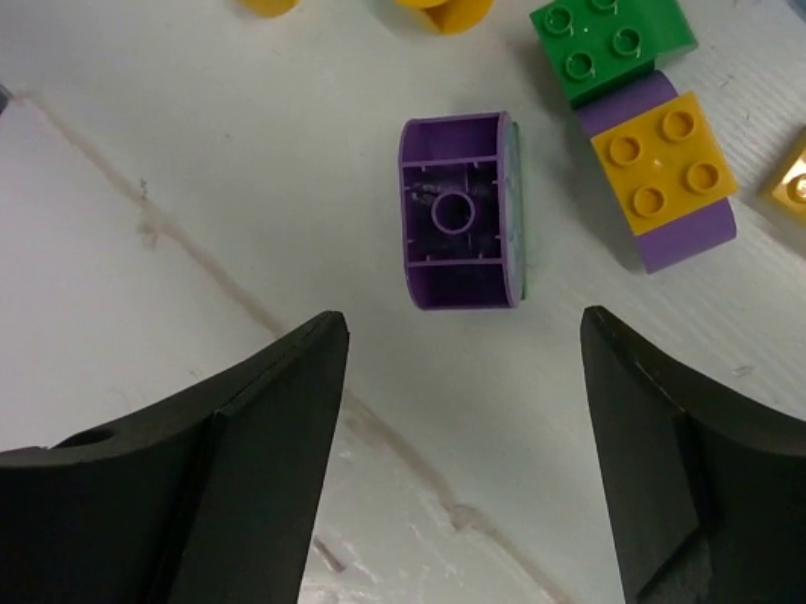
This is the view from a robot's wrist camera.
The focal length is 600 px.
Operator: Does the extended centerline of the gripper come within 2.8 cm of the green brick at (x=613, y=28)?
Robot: nope
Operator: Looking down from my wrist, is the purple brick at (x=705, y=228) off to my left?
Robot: nope
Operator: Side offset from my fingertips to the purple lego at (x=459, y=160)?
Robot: 0.2 cm to the left
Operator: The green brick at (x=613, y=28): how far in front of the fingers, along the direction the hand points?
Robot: 9.2 cm
